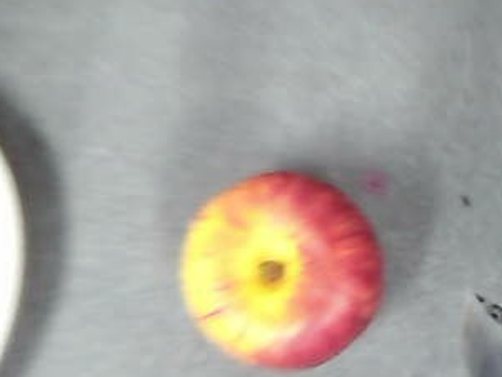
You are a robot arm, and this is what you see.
Determine the physical width of the apple @ column 282, row 261.
1: 14.5cm 2: 7.0cm
=> 2
